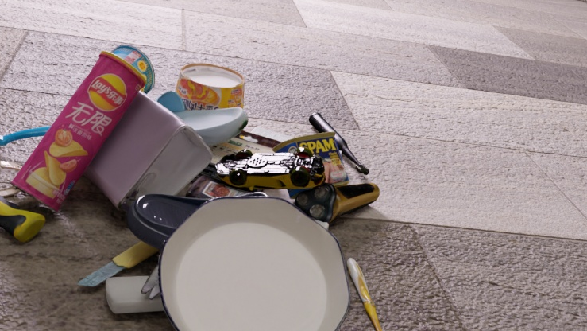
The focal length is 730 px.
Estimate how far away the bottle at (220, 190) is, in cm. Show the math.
Edges: (186, 189), (327, 222)
Actual size: about 19.8 cm
Size in the image = sqrt((327 - 186)^2 + (222 - 189)^2) = 145 px
Distance from the camera = focal length * actual size / size in the image = 730 * 19.8 / 145 = 99.7 cm
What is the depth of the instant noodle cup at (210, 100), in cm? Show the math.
Edges: (211, 63), (211, 145)
Actual size: about 13.7 cm
Size in the image = 145 - 63 = 82 px
Distance from the camera = focal length * actual size / size in the image = 730 * 13.7 / 82 = 122.0 cm
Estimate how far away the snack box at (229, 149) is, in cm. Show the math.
Edges: (266, 130), (242, 189)
Actual size: about 9.8 cm
Size in the image = sqrt((266 - 242)^2 + (189 - 130)^2) = 64 px
Distance from the camera = focal length * actual size / size in the image = 730 * 9.8 / 64 = 111.8 cm
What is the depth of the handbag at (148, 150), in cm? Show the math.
Edges: (181, 119), (114, 206)
Actual size: about 15.1 cm
Size in the image = sqrt((181 - 114)^2 + (206 - 119)^2) = 110 px
Distance from the camera = focal length * actual size / size in the image = 730 * 15.1 / 110 = 100.2 cm
